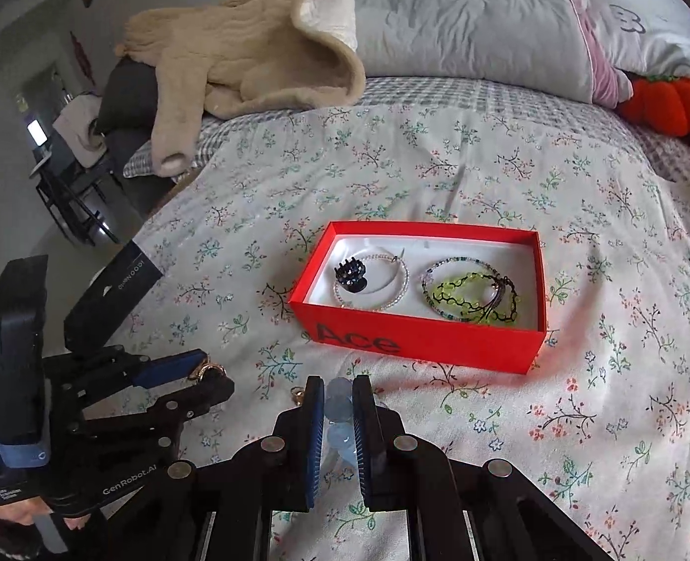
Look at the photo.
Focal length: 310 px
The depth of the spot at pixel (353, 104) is 19.3 in.
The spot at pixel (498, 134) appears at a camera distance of 14.5 in.
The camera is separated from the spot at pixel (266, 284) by 12.2 in.
